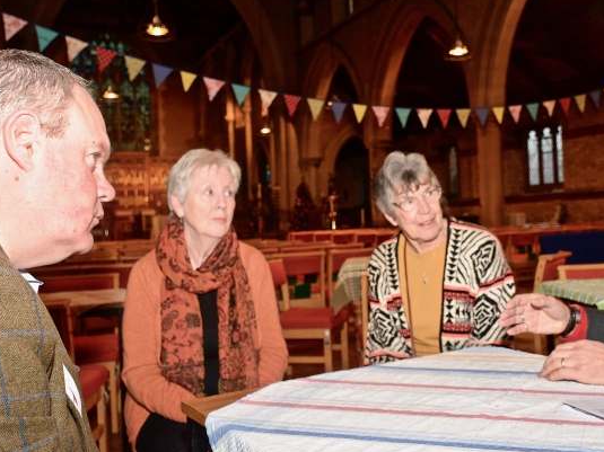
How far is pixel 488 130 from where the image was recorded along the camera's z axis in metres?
12.5

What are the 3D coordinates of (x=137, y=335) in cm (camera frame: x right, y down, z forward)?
(-55, 37, 229)

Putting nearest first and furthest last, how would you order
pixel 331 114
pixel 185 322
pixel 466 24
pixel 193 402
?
pixel 193 402
pixel 185 322
pixel 466 24
pixel 331 114

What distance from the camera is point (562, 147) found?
1531 cm

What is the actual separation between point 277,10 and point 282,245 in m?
13.4

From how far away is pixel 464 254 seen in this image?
95.0 inches

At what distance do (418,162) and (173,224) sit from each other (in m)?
0.95

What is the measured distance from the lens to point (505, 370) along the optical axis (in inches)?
63.2

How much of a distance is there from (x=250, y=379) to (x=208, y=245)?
0.51 meters

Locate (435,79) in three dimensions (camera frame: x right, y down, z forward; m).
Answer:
(3.65, -4.03, 17.76)

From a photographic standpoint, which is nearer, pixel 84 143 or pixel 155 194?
pixel 84 143

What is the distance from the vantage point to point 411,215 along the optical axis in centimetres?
248

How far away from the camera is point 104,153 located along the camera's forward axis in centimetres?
102

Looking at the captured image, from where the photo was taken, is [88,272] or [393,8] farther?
[393,8]

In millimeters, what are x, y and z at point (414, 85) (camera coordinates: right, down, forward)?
(3157, -3951, 18166)

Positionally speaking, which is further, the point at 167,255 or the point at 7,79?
the point at 167,255

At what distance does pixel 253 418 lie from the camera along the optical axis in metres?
1.32

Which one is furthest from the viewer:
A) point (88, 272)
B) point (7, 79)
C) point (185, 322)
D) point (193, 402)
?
point (88, 272)

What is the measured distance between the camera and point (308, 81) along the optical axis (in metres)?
18.9

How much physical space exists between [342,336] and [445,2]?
10.5 metres

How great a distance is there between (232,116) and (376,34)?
12.2m

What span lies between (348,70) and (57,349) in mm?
17010

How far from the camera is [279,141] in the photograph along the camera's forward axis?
20105 mm
